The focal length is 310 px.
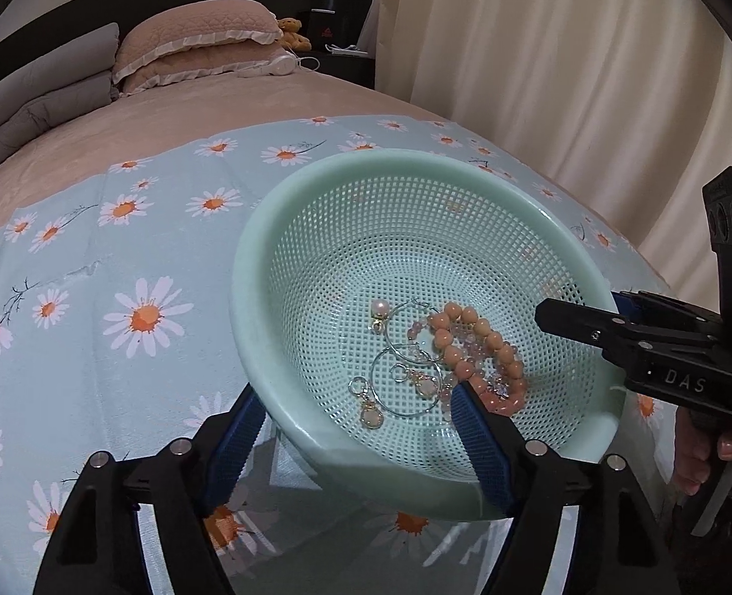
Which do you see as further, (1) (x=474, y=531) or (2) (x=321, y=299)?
(2) (x=321, y=299)

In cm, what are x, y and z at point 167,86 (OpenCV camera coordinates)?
(-66.9, -73.3, 69.9)

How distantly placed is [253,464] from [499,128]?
125.3 cm

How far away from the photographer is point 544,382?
16.8cm

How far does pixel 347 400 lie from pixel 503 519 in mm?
118

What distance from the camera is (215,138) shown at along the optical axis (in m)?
0.355

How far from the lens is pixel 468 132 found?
0.605m

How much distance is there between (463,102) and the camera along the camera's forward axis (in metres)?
1.035

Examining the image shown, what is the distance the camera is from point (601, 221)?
17.93 inches

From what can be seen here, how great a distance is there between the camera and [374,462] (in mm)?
77

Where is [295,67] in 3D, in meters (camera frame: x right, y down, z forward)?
(-0.221, -0.752, 0.774)

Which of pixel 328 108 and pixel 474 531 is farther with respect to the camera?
pixel 328 108

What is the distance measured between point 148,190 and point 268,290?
0.262m

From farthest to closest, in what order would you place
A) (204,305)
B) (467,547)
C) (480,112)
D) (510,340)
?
1. (480,112)
2. (510,340)
3. (204,305)
4. (467,547)

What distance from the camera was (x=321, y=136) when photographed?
39.2cm

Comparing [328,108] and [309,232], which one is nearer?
[309,232]

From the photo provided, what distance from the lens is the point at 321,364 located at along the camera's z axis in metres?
0.169

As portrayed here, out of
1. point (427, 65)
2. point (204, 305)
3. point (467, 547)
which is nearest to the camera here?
point (467, 547)

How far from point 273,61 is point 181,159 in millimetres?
721

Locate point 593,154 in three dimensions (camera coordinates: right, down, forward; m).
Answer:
(0.732, -0.461, 0.703)

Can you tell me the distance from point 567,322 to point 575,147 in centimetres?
99.0

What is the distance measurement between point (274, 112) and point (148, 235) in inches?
14.41

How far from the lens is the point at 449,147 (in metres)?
0.455
